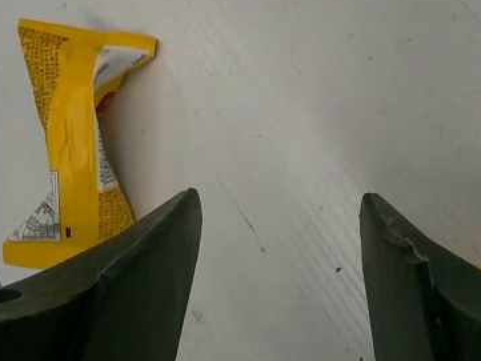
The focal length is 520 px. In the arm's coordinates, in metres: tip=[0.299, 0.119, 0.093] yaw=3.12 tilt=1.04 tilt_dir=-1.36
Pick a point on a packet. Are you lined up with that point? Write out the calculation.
Packet: at (77, 67)
Spot straight below the gripper: (356, 205)
Gap right in the image ~ -0.120 m
Gap up in the image ~ 0.062 m
Image right, in the arm's axes = (cos(yaw), sin(yaw)) = (cos(3.12), sin(3.12)) = (-1.000, 0.022)
Image up, in the arm's axes = (-sin(yaw), cos(yaw)) = (-0.022, -1.000)
Move = gap right * image right + gap up * image up = -0.120 * (-1.000, 0.022) + 0.062 * (-0.022, -1.000) = (0.119, -0.065) m
Goal = tip + move = (0.299, 0.119) + (0.119, -0.065) = (0.418, 0.054) m
Length of the move = sqrt(0.119**2 + (-0.065)**2) = 0.136 m
Lined up (within 0.02 m)? 0.136 >= 0.02, so no
